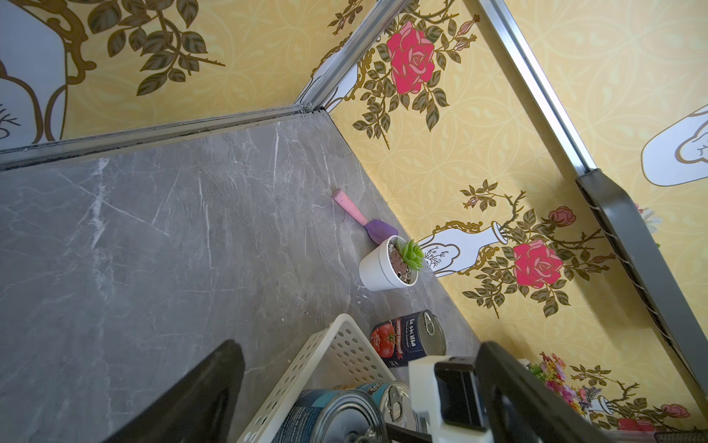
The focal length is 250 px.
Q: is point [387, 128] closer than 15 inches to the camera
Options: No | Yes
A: No
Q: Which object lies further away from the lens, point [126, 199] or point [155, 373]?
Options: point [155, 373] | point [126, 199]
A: point [126, 199]
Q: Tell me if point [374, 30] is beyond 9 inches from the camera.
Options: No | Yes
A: Yes
